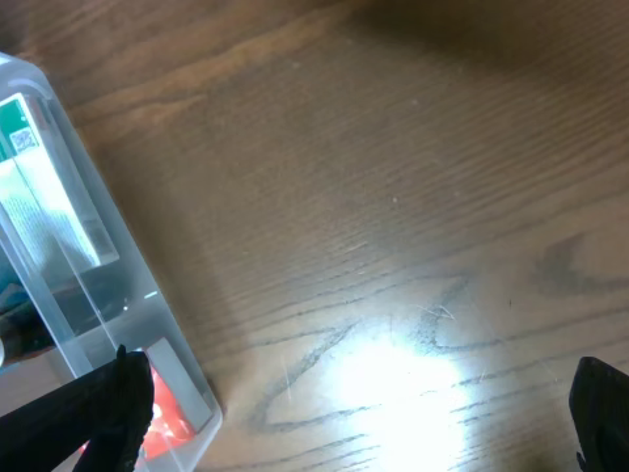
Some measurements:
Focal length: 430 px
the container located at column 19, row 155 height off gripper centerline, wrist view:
up 5 mm
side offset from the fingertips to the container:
left 219 mm
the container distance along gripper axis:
192 mm
